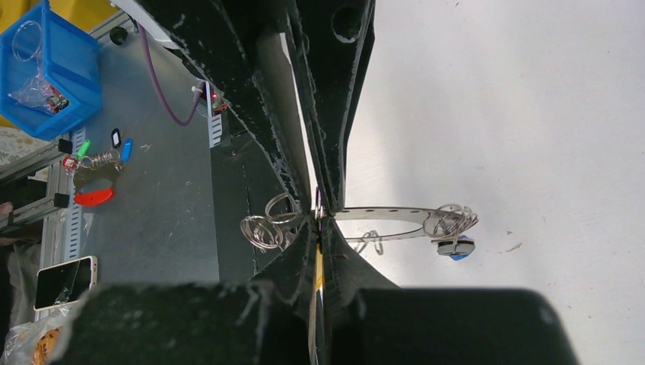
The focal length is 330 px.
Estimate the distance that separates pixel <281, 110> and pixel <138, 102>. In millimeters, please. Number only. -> 677
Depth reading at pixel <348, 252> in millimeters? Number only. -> 100
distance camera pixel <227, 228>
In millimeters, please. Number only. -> 504
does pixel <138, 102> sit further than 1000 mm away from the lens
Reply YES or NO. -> NO
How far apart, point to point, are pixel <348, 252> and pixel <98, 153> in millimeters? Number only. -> 754
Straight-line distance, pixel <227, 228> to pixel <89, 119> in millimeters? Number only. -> 475
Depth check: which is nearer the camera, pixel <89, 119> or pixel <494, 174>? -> pixel <494, 174>
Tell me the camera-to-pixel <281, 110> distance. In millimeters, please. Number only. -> 108
